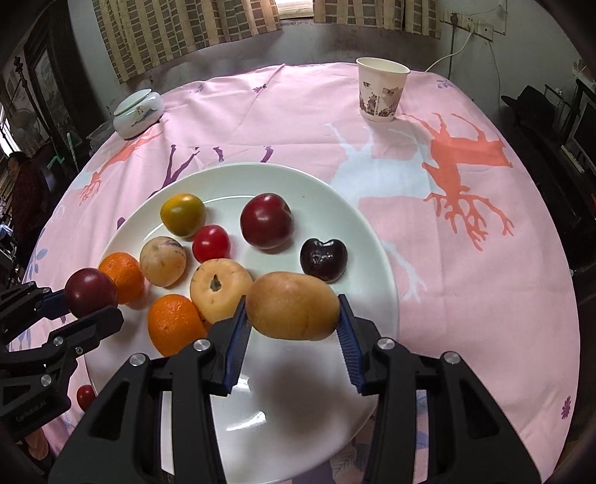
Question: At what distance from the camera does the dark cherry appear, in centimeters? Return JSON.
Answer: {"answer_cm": 14.5}

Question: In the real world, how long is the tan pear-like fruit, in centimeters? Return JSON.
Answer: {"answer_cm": 4.2}

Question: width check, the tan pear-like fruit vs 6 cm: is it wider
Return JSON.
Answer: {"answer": false}

